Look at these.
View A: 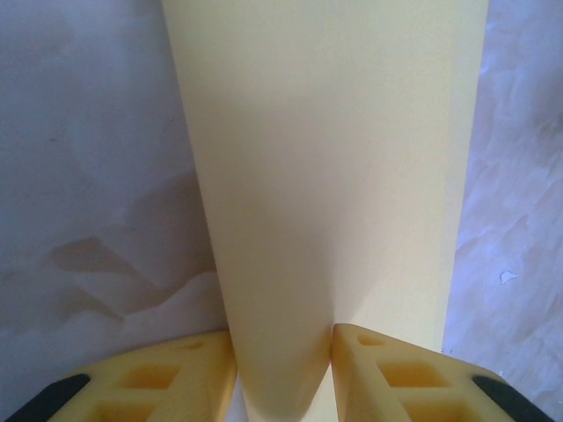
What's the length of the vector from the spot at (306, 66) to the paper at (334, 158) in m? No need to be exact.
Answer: 0.02 metres
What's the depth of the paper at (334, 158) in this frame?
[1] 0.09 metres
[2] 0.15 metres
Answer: 1
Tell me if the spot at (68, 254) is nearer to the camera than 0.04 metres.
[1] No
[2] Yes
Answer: 1
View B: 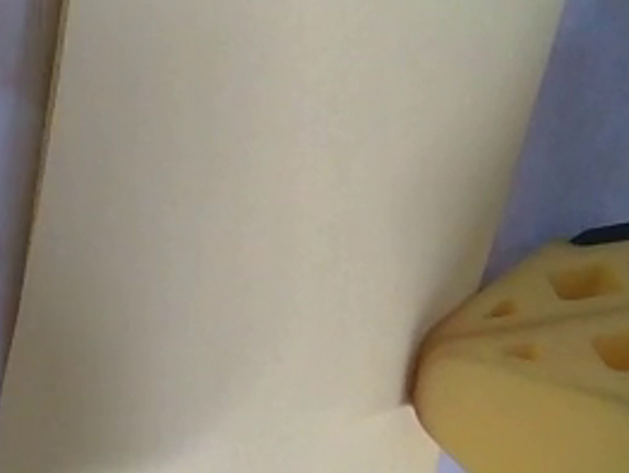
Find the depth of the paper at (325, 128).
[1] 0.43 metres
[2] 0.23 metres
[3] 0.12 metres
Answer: 3
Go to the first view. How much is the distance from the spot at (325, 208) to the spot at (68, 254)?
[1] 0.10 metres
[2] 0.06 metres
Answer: 2
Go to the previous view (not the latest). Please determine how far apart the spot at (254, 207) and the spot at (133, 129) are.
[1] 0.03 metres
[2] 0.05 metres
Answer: 1
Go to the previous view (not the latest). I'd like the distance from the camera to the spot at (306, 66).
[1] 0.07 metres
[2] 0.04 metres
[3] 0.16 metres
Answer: 1
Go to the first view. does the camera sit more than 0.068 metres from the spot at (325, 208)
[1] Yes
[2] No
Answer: 1
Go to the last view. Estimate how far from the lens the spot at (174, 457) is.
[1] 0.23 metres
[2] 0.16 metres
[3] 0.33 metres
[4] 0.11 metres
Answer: 4
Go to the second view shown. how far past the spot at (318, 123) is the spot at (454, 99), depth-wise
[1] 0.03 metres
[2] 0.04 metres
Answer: 1
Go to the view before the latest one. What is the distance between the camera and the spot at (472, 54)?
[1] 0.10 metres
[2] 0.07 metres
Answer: 1
